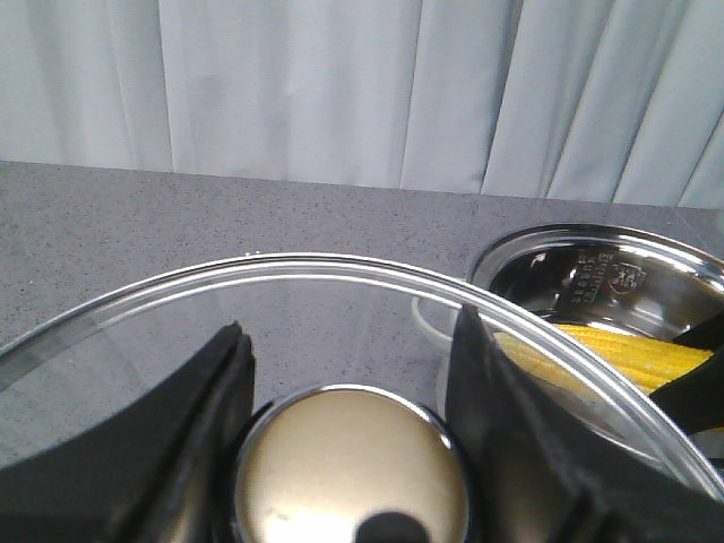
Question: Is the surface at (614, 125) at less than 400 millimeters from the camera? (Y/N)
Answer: N

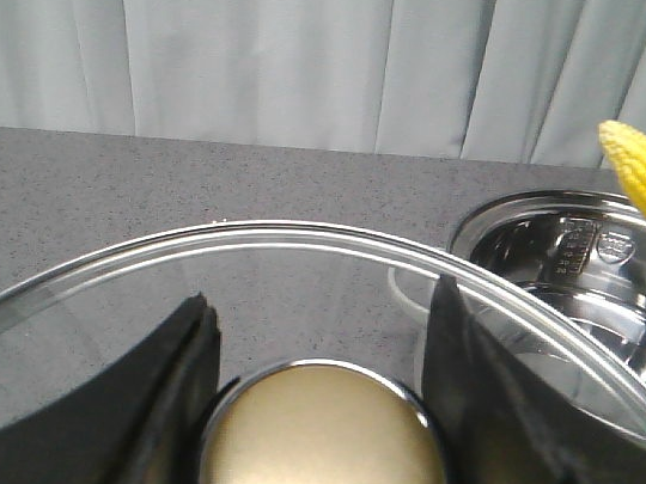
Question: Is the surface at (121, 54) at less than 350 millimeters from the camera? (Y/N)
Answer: N

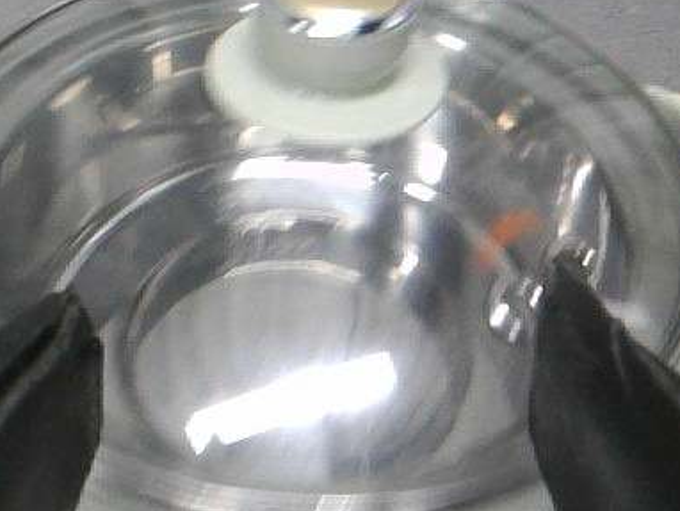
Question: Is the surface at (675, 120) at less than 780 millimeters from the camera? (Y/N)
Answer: Y

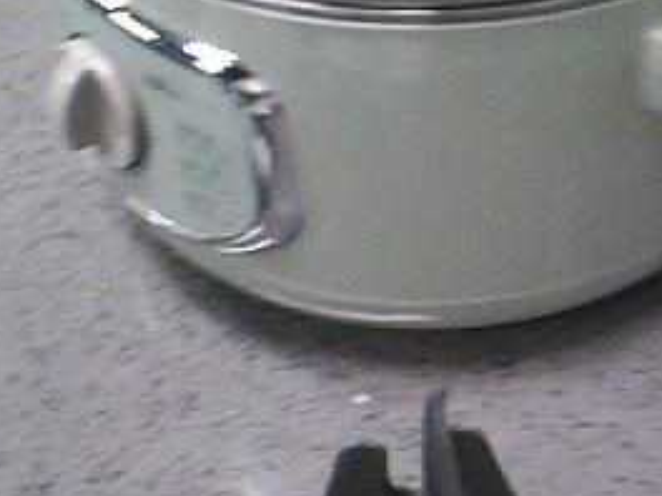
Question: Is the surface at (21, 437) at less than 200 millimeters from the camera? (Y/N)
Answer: N

